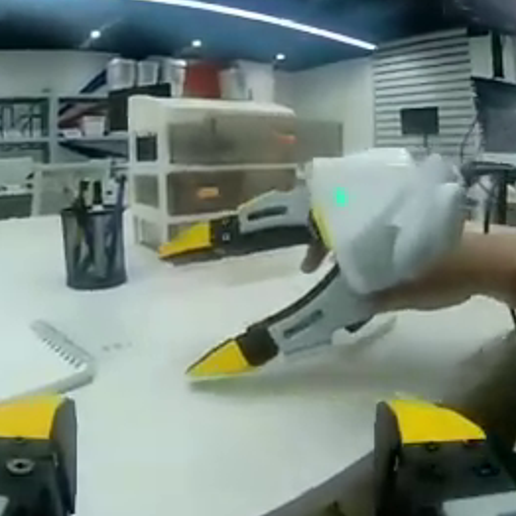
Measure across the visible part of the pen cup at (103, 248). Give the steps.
True size ≈ 7.5 cm
Edges: (65, 248), (125, 248)
Size in the image = 125 - 65 = 60 px
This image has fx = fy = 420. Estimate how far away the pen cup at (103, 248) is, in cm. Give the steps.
Depth = focal length × true size / size in the image = 420 × 7.5 / 60 = 52.5 cm
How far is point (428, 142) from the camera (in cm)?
471.8
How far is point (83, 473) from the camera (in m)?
0.171
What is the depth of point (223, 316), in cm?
40.1
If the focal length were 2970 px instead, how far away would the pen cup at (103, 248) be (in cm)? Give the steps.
Depth = focal length × true size / size in the image = 2970 × 7.5 / 60 = 371.2 cm
